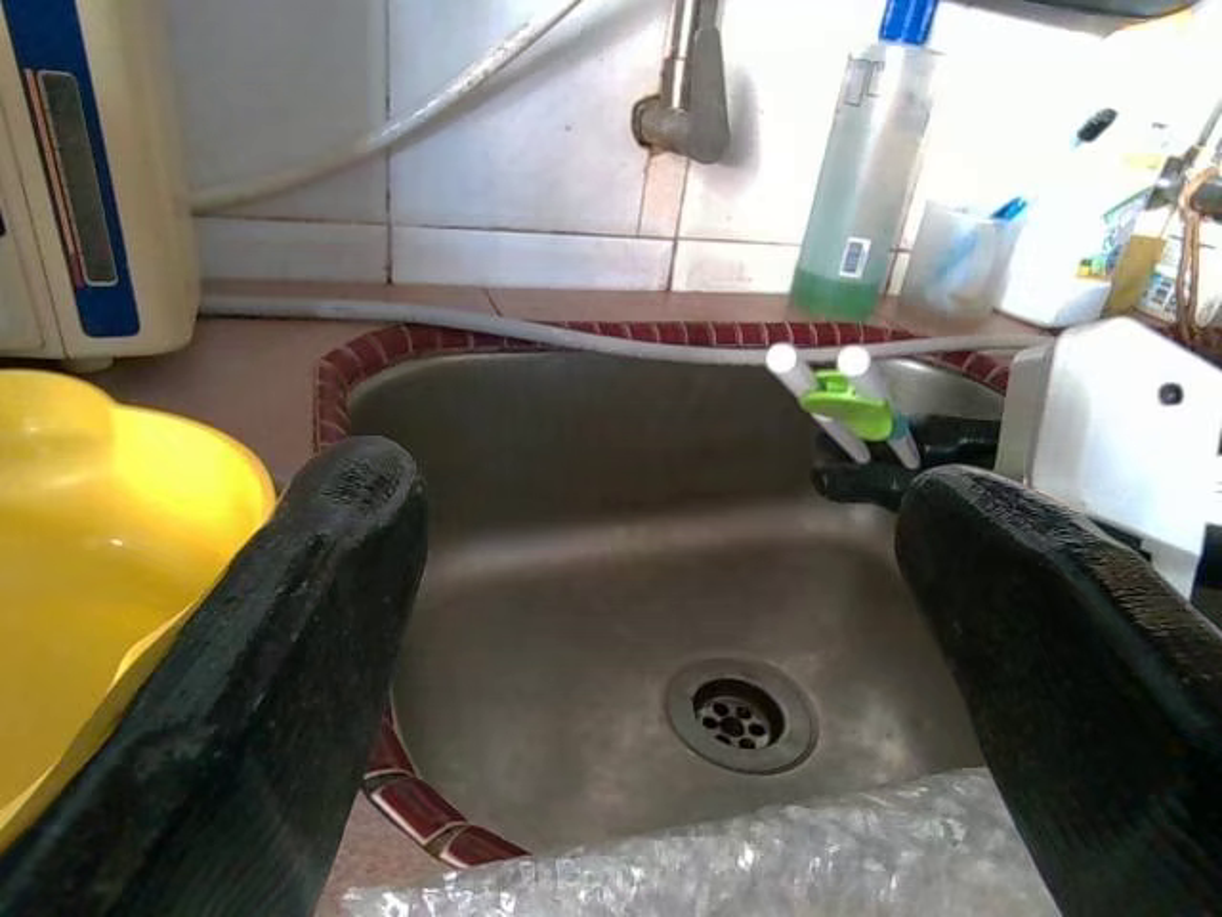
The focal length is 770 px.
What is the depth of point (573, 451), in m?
0.471
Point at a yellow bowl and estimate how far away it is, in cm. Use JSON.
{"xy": [128, 505], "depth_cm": 19.6}
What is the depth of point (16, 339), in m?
0.274
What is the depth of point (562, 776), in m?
0.377
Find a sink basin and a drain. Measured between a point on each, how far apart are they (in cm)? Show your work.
Sink basin: at (659, 639), depth ~ 46.8 cm
Drain: at (739, 715), depth ~ 43.5 cm
Offset in the image plane ~ 5.7 cm
Depth offset = 46.8 - 43.5 = 3.3 cm
Straight-line distance = sqrt(offset in the image plane**2 + depth offset**2) = sqrt(5.7**2 + 3.3**2) = 6.6 cm
